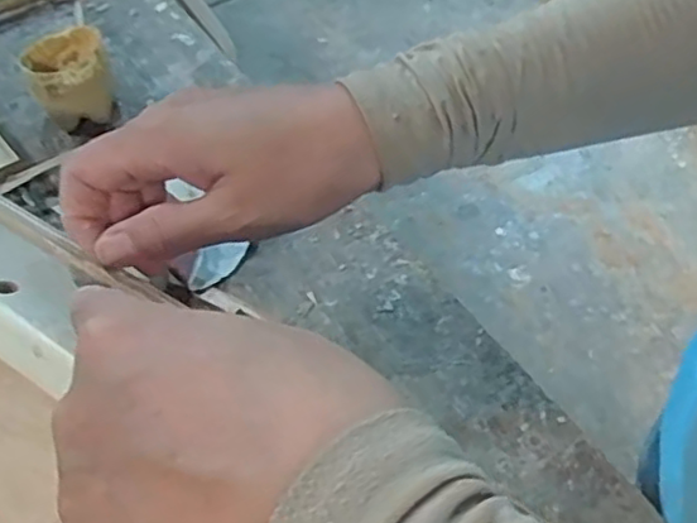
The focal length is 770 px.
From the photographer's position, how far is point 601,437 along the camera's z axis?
4.229 feet

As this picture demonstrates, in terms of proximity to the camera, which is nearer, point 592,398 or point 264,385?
point 264,385

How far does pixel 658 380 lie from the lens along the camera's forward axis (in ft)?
4.443

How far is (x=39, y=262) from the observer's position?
11.74 inches

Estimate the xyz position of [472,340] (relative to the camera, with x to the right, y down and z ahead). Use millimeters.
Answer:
(69, 44, 425)

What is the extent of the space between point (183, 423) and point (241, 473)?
0.062ft

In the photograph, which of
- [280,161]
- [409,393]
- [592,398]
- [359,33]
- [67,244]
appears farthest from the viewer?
[359,33]

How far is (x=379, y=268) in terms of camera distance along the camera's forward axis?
1.513 ft

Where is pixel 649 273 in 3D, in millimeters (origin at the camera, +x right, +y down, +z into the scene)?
(611, 24, 1533)

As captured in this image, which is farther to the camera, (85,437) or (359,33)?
(359,33)

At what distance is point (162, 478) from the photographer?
0.161 m

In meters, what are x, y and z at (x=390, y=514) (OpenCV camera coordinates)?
(0.007, 0.044, 0.134)

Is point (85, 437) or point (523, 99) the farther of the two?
point (523, 99)

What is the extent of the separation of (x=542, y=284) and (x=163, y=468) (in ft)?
4.588

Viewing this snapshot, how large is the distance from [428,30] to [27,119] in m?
1.634

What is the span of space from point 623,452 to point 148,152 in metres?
1.173

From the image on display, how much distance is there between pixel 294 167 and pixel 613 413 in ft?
3.904

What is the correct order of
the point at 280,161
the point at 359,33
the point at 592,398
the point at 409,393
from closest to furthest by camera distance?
the point at 280,161 < the point at 409,393 < the point at 592,398 < the point at 359,33

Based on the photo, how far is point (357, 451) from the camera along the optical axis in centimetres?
14.2

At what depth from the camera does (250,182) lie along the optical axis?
269 mm

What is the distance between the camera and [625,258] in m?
1.537

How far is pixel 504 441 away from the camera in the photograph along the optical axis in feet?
1.266

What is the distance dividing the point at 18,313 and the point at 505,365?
0.249m
